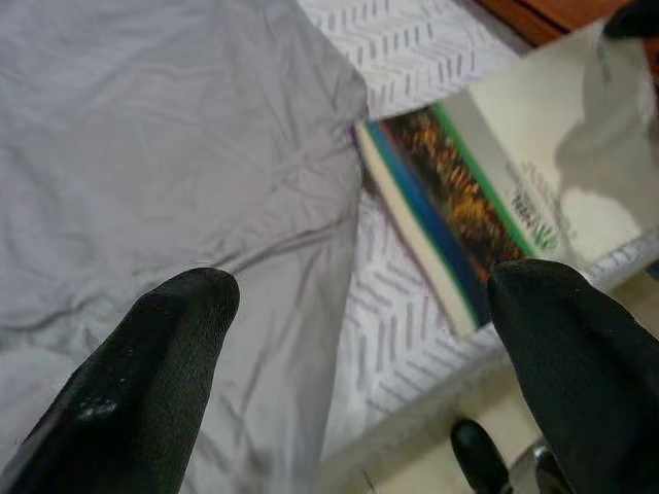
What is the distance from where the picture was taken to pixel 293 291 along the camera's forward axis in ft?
0.92

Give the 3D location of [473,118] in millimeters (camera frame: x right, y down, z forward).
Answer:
(132, -122, 394)

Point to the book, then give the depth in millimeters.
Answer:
[463,196], 361 millimeters

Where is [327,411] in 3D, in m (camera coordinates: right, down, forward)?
(-0.004, 0.111, 0.281)

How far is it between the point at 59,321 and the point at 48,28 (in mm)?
343

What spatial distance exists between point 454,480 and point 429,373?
483 mm

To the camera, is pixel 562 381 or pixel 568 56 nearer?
pixel 562 381

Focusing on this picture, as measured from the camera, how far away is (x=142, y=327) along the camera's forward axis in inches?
2.72

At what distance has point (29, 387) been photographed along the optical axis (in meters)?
0.21

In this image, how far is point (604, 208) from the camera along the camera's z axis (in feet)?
1.28

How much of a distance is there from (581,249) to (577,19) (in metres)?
0.23

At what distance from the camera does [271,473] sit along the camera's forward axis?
0.752 feet

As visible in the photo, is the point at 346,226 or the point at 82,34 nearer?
the point at 346,226

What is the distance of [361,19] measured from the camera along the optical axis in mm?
495

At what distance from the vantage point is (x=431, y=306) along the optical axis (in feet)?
1.09

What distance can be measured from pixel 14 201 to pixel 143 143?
0.10 metres

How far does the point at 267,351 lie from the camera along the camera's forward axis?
10.18 inches

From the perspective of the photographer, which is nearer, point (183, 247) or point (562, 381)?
point (562, 381)
